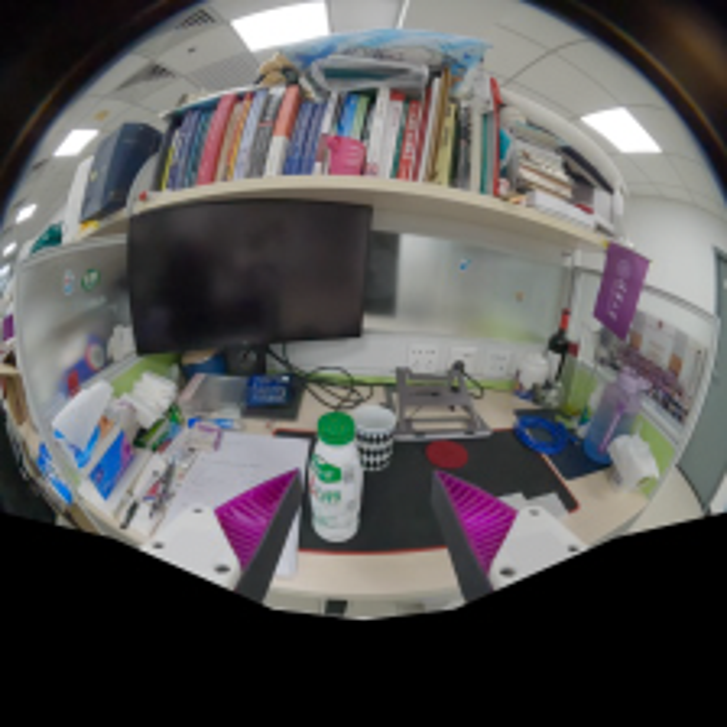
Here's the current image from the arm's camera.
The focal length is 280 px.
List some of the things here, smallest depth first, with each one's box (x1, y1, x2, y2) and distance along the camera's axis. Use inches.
1. black desk mat: [299, 432, 578, 552]; 16.6 in
2. book: [432, 101, 458, 185]; 16.6 in
3. book: [299, 104, 328, 175]; 17.5 in
4. white paper sheet: [166, 432, 308, 578]; 18.4 in
5. black desk mat: [516, 409, 610, 480]; 18.6 in
6. black monitor: [130, 198, 373, 354]; 20.0 in
7. black and white cup: [354, 406, 396, 471]; 20.8 in
8. red round coaster: [425, 441, 467, 471]; 20.9 in
9. blue cable coil: [516, 415, 571, 454]; 24.7 in
10. dark wine bottle: [545, 308, 571, 383]; 27.9 in

